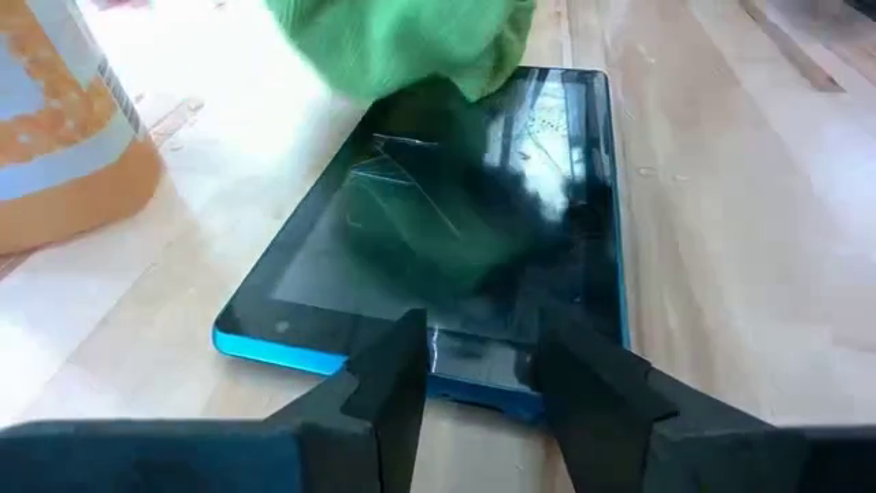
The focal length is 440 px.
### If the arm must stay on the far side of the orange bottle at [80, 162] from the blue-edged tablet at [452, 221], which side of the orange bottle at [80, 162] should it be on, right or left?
left

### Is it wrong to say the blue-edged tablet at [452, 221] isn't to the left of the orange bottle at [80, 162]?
no

